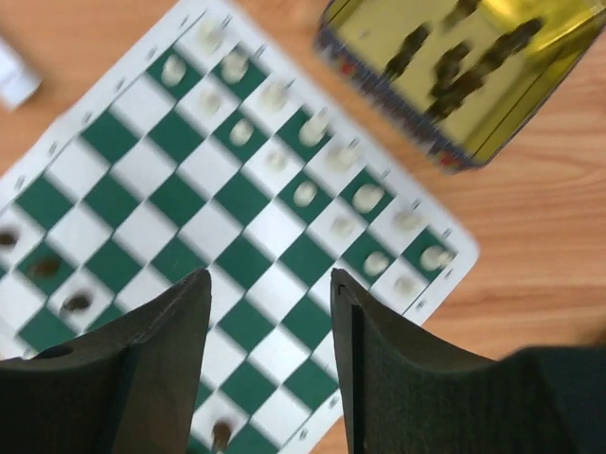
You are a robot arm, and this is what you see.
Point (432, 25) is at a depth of 35.8 cm.
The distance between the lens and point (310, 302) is 34.3 cm.
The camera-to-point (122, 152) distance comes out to 32.4 cm.
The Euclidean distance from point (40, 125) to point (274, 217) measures 20.3 cm.
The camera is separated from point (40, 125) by 31.6 cm.
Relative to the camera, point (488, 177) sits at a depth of 36.5 cm.
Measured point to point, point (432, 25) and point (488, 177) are 14.2 cm apart.
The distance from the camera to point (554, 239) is 37.3 cm.
